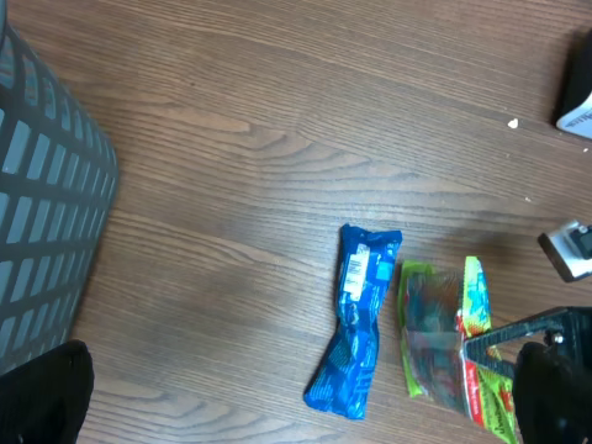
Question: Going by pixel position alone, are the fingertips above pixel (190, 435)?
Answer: Yes.

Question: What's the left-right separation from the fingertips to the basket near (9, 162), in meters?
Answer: The off-center distance of the basket near (9, 162) from the gripper centerline is 0.146 meters left.

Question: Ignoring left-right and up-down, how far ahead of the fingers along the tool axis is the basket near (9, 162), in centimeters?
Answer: The axial distance from the jaws to the basket near (9, 162) is 12.3 centimeters.

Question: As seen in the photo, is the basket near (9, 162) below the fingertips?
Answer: No.

